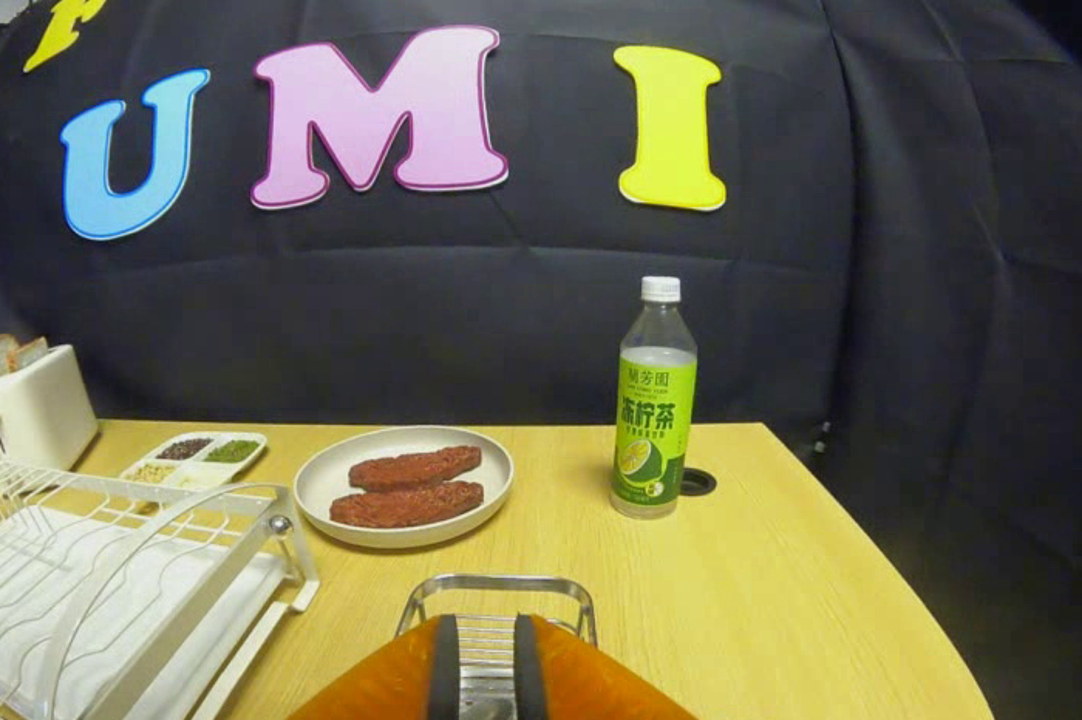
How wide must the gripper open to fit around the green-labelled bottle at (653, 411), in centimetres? 6.0 cm
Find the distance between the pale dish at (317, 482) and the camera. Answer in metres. 0.463 m
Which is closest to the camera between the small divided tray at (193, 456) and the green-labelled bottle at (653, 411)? the green-labelled bottle
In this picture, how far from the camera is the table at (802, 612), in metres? 0.263 m
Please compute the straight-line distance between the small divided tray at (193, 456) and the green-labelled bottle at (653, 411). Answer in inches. 19.6 in
